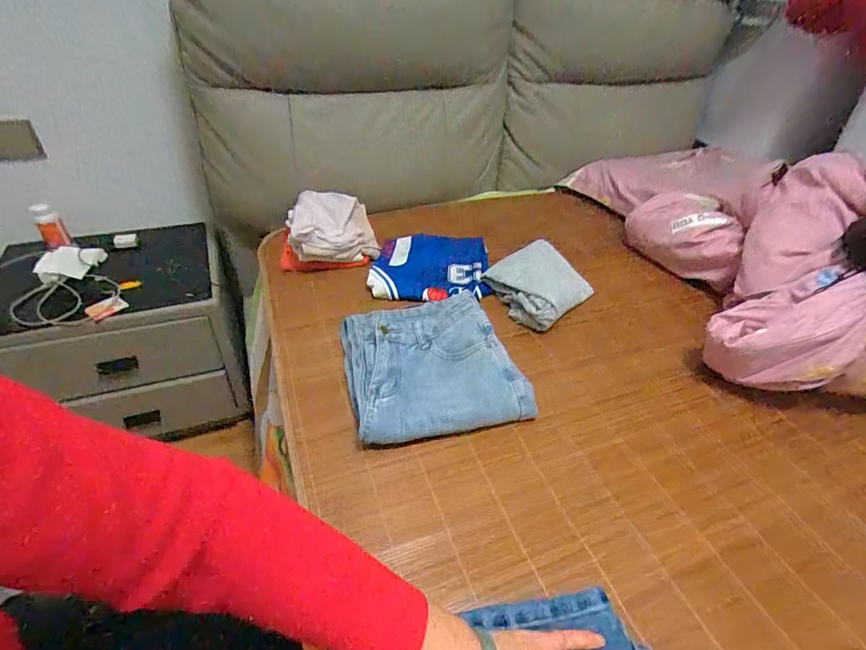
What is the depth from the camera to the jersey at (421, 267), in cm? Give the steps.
Edges: (368, 271), (488, 263)
Physical size across the view ≈ 24.8 cm
Size in the image = sqrt((488 - 368)^2 + (271 - 263)^2) = 120 px
Focal length ≈ 450 px
Depth = focal length * physical size / size in the image = 450 * 24.8 / 120 = 93.0 cm
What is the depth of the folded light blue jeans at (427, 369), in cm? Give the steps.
Edges: (352, 413), (527, 377)
Physical size across the view ≈ 27.4 cm
Size in the image = sqrt((527 - 352)^2 + (413 - 377)^2) = 179 px
Depth = focal length * physical size / size in the image = 450 * 27.4 / 179 = 68.9 cm
